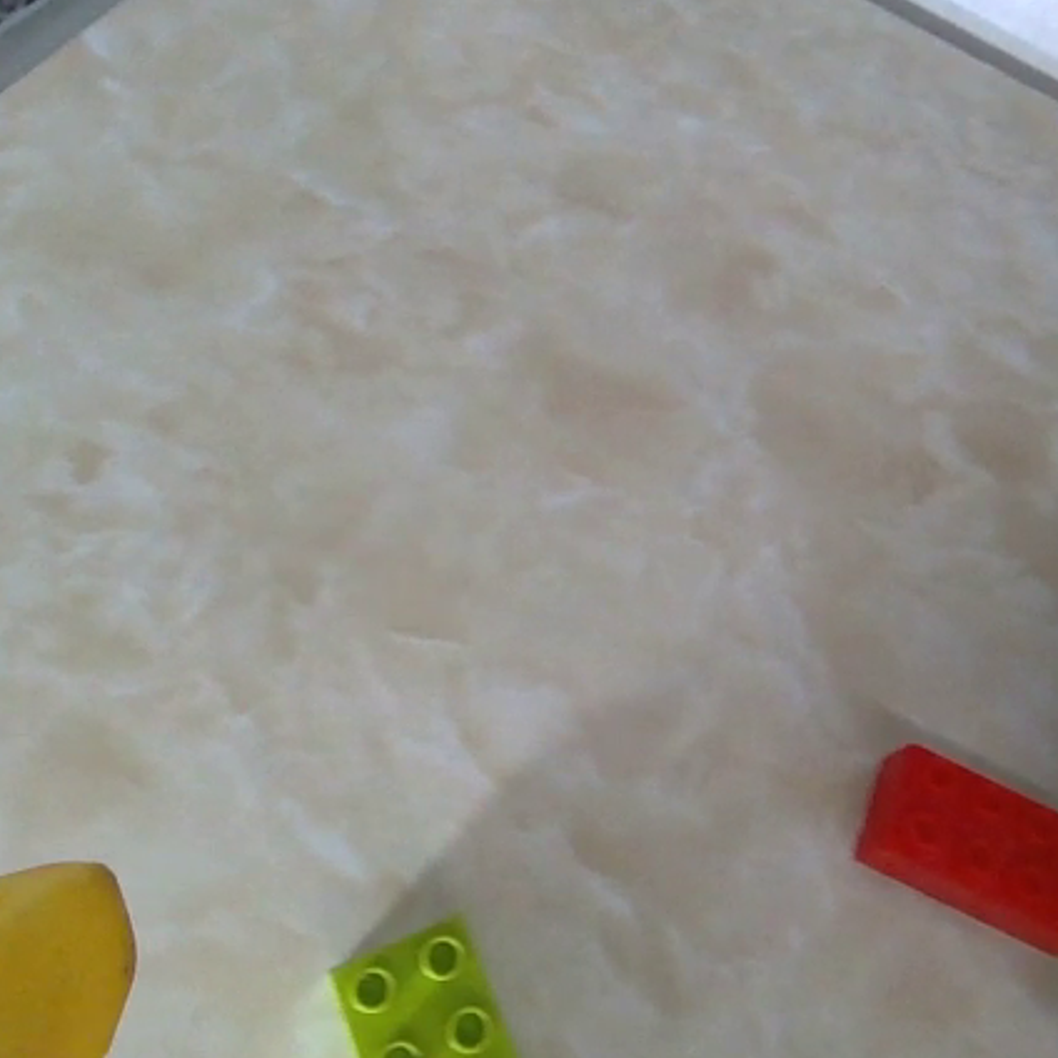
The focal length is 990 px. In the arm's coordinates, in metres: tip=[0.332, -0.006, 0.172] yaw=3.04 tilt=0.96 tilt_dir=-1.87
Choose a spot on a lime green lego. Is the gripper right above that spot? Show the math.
Lime green lego: pixel (435, 1046)
Where the gripper would land: (447, 1001)
Error right in the picture ~ -0.002 m
Error up in the picture ~ -0.009 m
Picture right, in the arm's axes = (cos(yaw), sin(yaw)) = (cos(3.04), sin(3.04)) = (-0.995, 0.101)
Picture up, in the arm's axes = (-sin(yaw), cos(yaw)) = (-0.101, -0.995)
Move = error right * picture right + error up * picture up = -0.002 * (-0.995, 0.101) + (-0.009) * (-0.101, -0.995) = (0.003, 0.009) m
New position = tip + move = (0.332, -0.006) + (0.003, 0.009) = (0.335, 0.003) m
Distance to move = sqrt(0.003**2 + 0.009**2) = 0.009 m
Lined up (within 0.02 m)? 0.009 < 0.02, so yes
